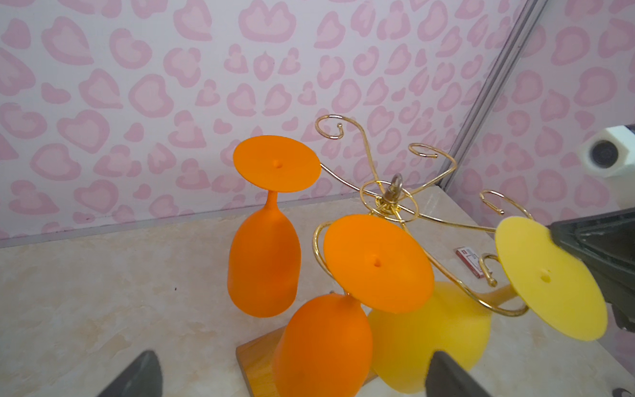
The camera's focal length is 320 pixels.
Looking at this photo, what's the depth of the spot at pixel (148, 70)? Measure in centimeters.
I'd estimate 49.8 cm.
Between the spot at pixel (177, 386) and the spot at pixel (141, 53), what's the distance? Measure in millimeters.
About 467 mm apart.
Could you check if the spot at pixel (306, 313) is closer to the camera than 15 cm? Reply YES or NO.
NO
